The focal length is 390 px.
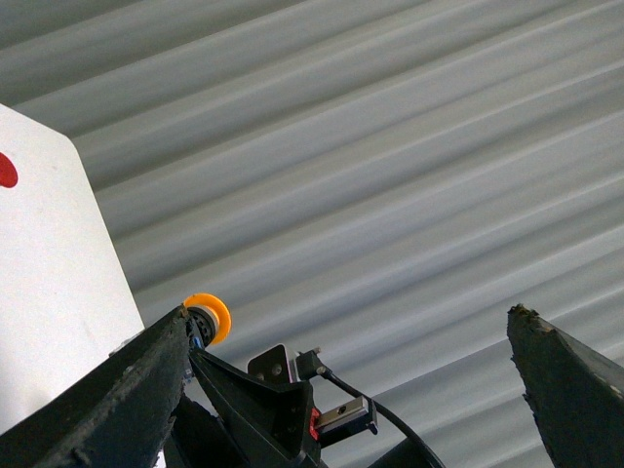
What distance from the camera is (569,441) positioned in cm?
8.0

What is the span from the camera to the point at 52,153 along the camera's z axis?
2.403 feet

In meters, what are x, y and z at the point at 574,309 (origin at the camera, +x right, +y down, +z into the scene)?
(0.682, 0.181, 1.000)

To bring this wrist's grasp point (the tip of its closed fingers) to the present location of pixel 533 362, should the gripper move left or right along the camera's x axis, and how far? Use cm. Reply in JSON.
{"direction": "right", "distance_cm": 4.2}

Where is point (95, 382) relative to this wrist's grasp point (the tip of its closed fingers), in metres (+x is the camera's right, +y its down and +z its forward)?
(-0.048, 0.005, -0.031)

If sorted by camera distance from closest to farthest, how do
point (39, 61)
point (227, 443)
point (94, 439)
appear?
point (94, 439)
point (227, 443)
point (39, 61)

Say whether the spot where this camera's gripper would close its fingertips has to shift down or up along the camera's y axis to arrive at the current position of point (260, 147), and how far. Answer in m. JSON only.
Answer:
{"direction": "up", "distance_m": 0.243}

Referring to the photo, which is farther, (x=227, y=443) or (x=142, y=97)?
(x=142, y=97)

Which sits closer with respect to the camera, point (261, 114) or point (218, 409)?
point (218, 409)

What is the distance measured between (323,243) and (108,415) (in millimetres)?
887

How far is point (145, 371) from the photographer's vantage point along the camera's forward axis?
0.077 m

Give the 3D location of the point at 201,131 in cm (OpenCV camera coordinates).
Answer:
(-26.7, -26.3, 94.0)

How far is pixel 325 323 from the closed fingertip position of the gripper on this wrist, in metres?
0.885

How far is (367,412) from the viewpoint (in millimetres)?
254

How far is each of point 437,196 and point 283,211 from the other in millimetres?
386

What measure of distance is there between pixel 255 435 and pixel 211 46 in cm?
95.9

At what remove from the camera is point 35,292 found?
448 millimetres

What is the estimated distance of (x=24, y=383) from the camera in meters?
0.385

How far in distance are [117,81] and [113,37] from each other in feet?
0.367

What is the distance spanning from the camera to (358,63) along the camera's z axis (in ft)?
3.205

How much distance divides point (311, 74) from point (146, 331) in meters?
0.975

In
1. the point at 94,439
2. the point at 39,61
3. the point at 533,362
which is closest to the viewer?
the point at 94,439

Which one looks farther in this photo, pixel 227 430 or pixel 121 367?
pixel 227 430

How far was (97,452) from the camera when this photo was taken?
0.064 m

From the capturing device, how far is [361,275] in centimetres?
96.2

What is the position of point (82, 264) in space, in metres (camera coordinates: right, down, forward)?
(-0.362, 0.039, 0.610)

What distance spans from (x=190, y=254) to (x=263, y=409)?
74.5 cm
